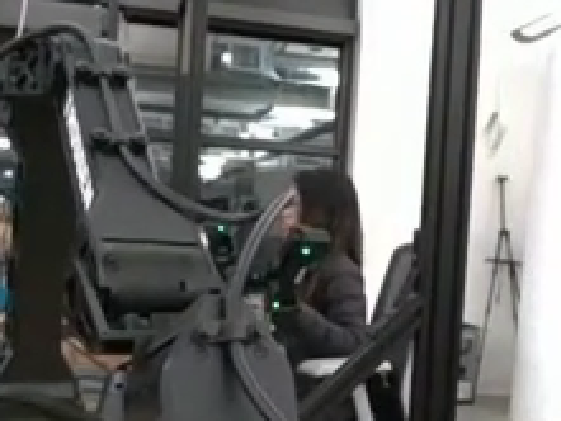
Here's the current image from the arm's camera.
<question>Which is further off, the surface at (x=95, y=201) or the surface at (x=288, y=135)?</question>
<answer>the surface at (x=288, y=135)</answer>
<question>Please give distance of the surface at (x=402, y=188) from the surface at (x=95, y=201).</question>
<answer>434 cm</answer>
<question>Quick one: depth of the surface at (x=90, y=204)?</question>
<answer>45 cm</answer>
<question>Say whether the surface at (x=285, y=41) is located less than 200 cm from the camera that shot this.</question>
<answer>no</answer>
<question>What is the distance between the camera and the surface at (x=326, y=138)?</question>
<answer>483 cm</answer>
